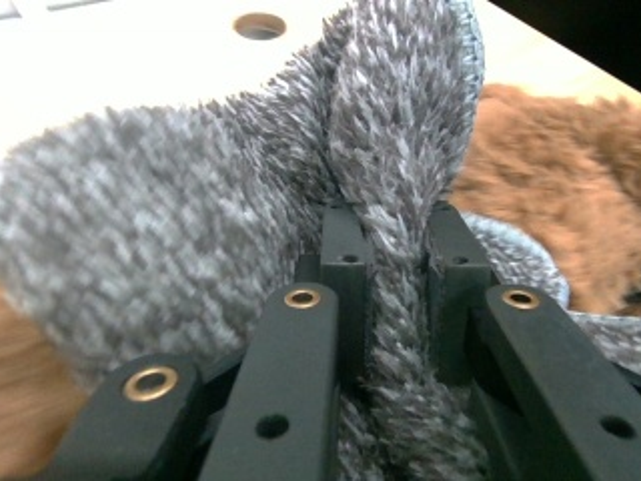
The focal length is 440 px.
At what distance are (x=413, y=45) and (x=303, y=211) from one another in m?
0.048

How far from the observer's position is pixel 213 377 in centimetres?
7.1

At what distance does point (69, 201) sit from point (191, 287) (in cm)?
2.8

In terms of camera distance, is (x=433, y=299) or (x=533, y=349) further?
(x=433, y=299)

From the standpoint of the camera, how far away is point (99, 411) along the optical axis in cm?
5.7

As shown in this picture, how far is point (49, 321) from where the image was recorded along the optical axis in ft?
0.278

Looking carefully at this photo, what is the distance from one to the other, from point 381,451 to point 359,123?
7.0 centimetres

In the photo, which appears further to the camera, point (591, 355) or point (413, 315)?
point (413, 315)

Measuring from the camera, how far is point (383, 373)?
8.5cm

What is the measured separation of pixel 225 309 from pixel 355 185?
0.039 metres

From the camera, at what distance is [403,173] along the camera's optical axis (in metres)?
0.095

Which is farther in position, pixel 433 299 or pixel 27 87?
pixel 27 87

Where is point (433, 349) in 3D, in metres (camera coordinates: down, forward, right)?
(0.021, 0.084, 0.022)

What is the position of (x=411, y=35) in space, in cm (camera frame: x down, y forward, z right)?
(-4.7, 9.9, 2.1)

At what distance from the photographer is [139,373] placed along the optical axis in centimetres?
6.4

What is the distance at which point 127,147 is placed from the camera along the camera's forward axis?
0.303 ft

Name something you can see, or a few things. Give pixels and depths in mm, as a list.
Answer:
- grey knitted garment (165, 219): 92 mm

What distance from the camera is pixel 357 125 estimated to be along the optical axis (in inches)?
3.77
